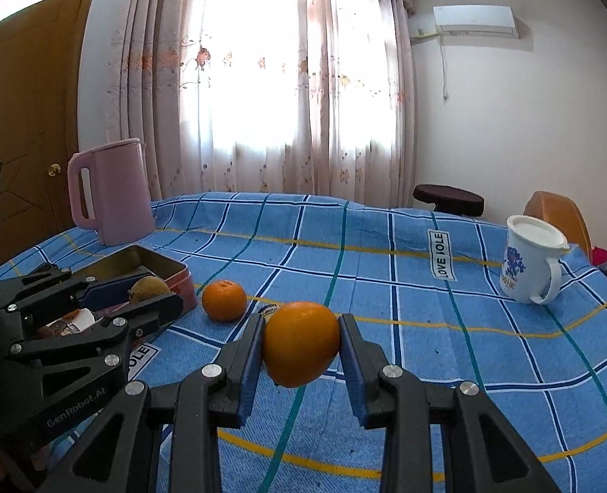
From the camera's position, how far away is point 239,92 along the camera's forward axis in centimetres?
112.2

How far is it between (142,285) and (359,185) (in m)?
1.890

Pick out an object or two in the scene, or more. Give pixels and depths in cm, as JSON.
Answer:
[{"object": "loose orange", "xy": [225, 300], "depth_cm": 24.8}, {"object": "tin", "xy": [164, 269], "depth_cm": 30.6}, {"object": "pink kettle", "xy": [111, 192], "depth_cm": 41.9}]

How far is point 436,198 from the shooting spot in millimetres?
1801

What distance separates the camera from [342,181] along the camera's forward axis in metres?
1.758

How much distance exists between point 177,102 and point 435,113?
2215mm

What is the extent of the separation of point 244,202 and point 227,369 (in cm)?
44.7

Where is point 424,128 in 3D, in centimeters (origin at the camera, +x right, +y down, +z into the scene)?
(117.3, -115.0, 216.2)

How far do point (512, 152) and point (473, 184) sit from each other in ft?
1.675

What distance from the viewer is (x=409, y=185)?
2275mm

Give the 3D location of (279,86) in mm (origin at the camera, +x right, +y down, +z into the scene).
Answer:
(-128, -877, 1238)

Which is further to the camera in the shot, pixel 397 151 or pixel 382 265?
pixel 397 151

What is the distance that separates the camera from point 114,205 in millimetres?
430

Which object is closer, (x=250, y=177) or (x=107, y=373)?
(x=107, y=373)

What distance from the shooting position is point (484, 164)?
6.044ft

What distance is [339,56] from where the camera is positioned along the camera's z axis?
1.383 metres

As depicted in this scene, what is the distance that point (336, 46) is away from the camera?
52.27 inches

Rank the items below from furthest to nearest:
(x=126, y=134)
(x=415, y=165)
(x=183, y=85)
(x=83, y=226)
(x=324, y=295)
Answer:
(x=415, y=165) > (x=183, y=85) > (x=126, y=134) > (x=83, y=226) > (x=324, y=295)
